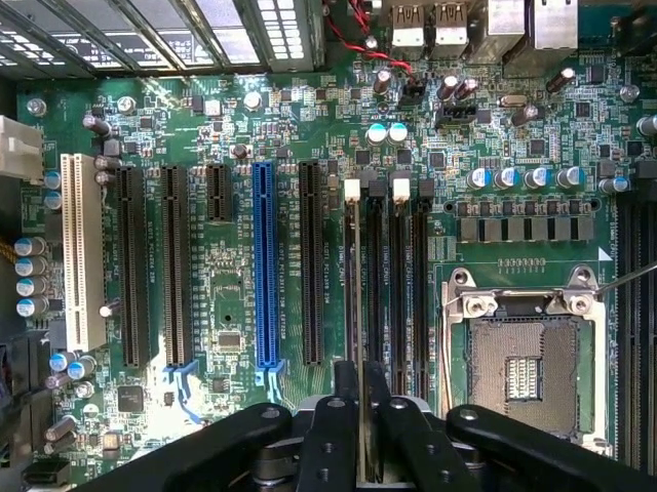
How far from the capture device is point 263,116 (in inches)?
7.26

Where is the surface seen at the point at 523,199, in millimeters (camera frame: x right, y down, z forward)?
(89, -23, 183)

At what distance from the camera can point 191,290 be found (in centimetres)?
18.8

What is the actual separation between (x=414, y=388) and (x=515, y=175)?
106mm

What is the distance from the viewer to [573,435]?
0.18 meters

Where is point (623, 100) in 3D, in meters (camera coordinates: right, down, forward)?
(0.134, -0.068, 0.181)

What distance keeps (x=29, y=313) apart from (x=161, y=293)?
0.190 feet

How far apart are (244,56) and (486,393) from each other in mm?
183

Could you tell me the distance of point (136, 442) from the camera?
18.9 centimetres

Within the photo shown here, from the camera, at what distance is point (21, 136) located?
6.77 inches

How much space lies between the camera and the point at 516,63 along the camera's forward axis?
0.17m

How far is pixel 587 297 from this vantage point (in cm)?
17.9

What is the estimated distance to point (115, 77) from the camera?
0.19 metres

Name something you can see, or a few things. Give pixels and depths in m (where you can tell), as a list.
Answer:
- empty silver processor socket (524, 354): 0.183 m
- ram (363, 409)
- green motherboard (227, 278): 0.186 m
